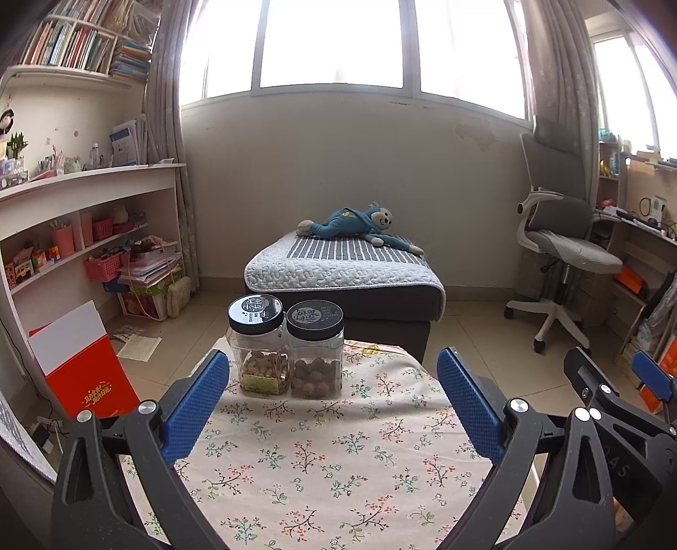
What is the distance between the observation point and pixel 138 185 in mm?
795

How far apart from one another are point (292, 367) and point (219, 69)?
4.973 feet

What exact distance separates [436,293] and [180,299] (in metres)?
1.144

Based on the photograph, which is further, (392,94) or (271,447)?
(392,94)

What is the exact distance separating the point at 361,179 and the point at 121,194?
41.37 inches

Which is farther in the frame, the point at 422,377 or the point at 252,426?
the point at 422,377

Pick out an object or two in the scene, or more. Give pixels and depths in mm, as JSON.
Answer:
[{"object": "floral-clothed table", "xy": [322, 457], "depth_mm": 322}]

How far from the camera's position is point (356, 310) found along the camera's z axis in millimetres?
707

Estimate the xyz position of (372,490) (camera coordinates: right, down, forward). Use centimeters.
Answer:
(5.3, 28.7, 26.7)

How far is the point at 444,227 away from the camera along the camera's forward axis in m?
1.226

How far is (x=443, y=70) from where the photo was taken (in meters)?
0.924

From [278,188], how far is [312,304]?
0.917 metres

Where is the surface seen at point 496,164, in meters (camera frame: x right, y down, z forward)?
(0.856, -0.606, 1.072)

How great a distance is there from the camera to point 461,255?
4.185 ft

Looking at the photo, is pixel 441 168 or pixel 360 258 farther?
pixel 441 168

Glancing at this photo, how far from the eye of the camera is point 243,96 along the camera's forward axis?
1.011 metres

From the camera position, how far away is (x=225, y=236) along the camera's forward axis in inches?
50.93

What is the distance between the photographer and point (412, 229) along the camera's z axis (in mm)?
1239
